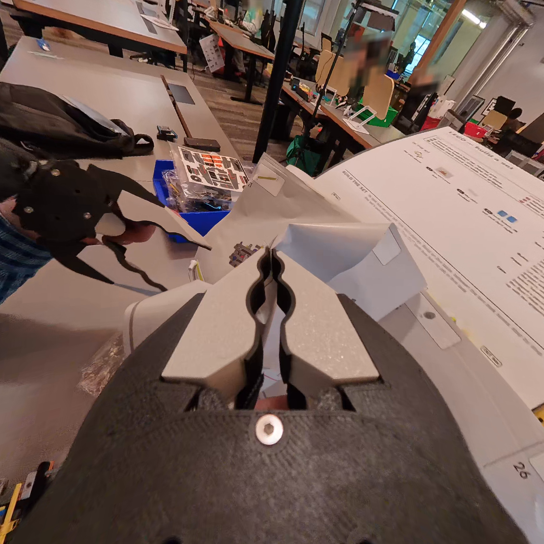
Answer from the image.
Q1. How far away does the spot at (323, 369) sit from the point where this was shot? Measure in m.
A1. ~0.066 metres.

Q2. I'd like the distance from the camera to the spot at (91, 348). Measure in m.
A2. ~0.378 metres.

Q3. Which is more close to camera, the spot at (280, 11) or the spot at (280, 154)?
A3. The spot at (280, 154).

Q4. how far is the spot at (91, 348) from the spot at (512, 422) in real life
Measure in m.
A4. ~0.518 metres.

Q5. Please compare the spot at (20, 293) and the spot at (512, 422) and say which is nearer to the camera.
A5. The spot at (512, 422).

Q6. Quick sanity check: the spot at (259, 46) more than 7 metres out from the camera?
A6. No.

